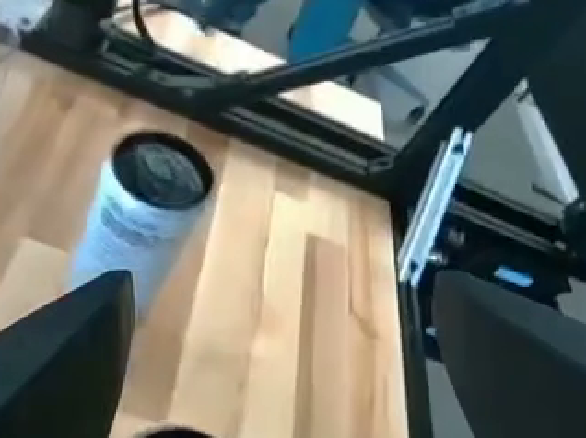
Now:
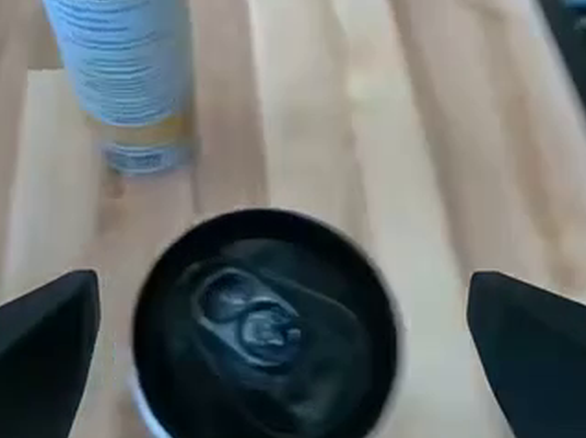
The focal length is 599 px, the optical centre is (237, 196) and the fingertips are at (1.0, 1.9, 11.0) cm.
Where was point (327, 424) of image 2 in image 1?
out of view
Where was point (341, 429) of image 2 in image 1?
out of view
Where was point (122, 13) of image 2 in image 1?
[137, 255]
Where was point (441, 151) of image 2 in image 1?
[303, 418]
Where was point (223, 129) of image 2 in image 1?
[154, 341]
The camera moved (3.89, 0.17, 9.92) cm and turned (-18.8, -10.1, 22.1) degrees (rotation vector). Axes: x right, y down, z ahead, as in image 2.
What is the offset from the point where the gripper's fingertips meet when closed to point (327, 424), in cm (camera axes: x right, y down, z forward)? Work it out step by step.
In image 1: out of view, so can't triangulate
Estimated depth ≈ 11.3 cm
Right of the camera = (x - centre x) × depth / focal length = (327 - 237) × 11.3 / 599 = 1.7 cm
Down from the camera = (y - centre y) × depth / focal length = (424 - 196) × 11.3 / 599 = 4.3 cm
Offset = (right, down, depth) - fingertips = (1.7, 4.3, 11.3) - (1.0, 1.9, 11.0) = (0.7, 2.4, 0.3) cm
If I closed now, would that point be between the fingertips? no
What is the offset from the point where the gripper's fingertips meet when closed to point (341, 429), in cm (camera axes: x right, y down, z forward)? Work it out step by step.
In image 1: out of view, so can't triangulate
Estimated depth ≈ 11.3 cm
Right of the camera = (x - centre x) × depth / focal length = (341 - 237) × 11.3 / 599 = 2.0 cm
Down from the camera = (y - centre y) × depth / focal length = (429 - 196) × 11.3 / 599 = 4.4 cm
Offset = (right, down, depth) - fingertips = (2.0, 4.4, 11.3) - (1.0, 1.9, 11.0) = (1.0, 2.5, 0.3) cm
If I closed now, would that point be between the fingertips? no
